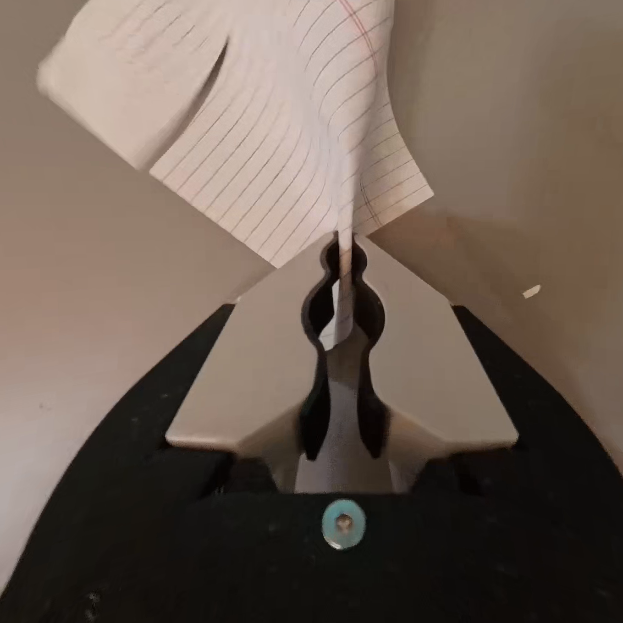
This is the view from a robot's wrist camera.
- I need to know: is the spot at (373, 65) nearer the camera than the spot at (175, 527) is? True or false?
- False.
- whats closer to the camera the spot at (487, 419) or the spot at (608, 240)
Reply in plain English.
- Closer: the spot at (487, 419)
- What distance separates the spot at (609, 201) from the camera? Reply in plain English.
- Looks like 15.8 centimeters.
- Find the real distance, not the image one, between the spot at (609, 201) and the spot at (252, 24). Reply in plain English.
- Roughly 17.8 centimeters.
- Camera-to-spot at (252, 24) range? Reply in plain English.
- 13.7 centimeters.
